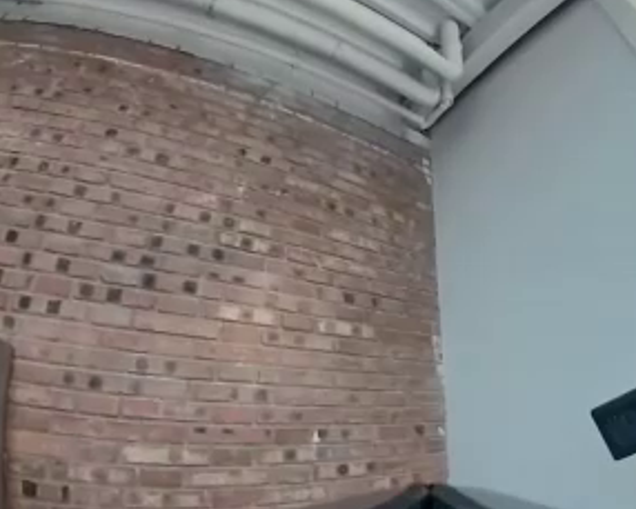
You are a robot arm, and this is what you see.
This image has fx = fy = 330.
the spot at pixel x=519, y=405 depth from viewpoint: 32.7 in
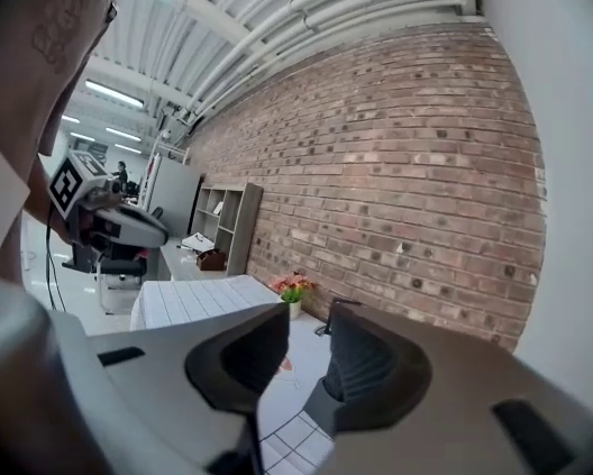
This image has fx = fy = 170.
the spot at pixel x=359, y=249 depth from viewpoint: 26.1 in
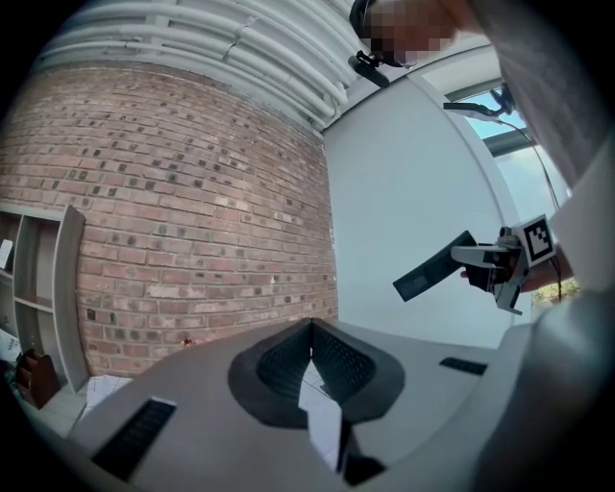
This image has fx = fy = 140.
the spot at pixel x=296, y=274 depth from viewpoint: 32.6 in
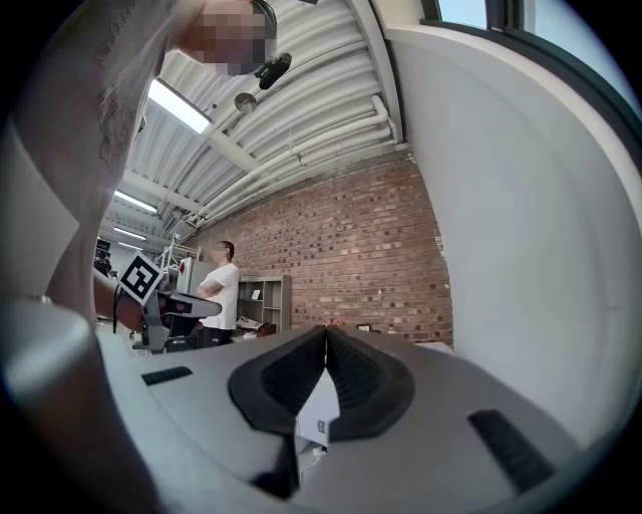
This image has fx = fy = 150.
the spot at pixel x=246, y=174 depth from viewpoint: 83.7 in
